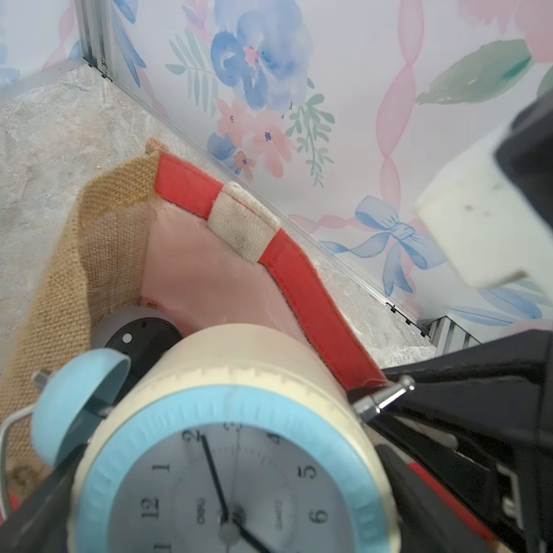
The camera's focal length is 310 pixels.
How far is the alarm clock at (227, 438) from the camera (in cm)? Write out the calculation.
Real size ≈ 9.3 cm
Endpoints: (32, 438), (368, 438)
Size in pixels = 368 - 32 = 336 px
Depth = focal length * real size / size in pixels = 310 * 9.3 / 336 = 8.6 cm
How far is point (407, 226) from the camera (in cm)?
44.7
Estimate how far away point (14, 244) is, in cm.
35.9
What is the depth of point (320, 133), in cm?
42.6
